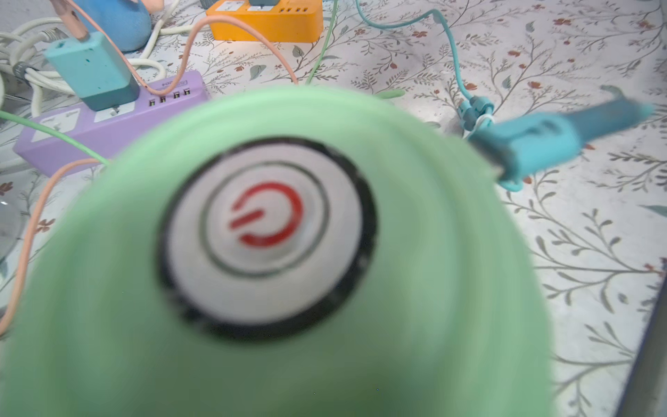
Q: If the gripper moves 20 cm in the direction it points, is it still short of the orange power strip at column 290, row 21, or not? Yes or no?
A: yes
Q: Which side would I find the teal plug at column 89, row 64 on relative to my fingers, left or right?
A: left
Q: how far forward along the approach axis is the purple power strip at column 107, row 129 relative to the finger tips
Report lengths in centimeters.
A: 14.2 cm
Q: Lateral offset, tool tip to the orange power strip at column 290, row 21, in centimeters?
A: left: 3.3 cm
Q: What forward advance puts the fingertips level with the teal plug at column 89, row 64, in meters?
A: 0.143 m
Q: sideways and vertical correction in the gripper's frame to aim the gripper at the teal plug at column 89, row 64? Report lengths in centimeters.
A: left: 17.5 cm, then up: 9.9 cm
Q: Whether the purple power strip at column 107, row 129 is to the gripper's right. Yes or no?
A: no
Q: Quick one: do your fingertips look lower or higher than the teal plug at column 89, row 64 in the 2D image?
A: lower
